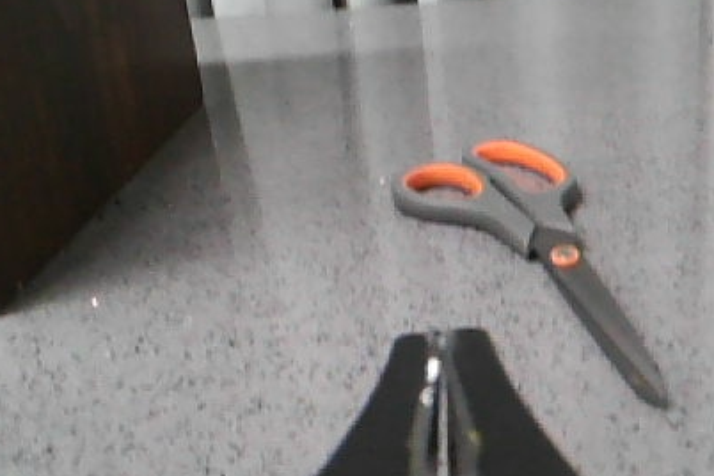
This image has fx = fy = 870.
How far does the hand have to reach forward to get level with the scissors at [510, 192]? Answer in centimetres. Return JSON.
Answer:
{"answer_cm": 25.2}
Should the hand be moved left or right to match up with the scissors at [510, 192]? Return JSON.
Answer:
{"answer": "right"}
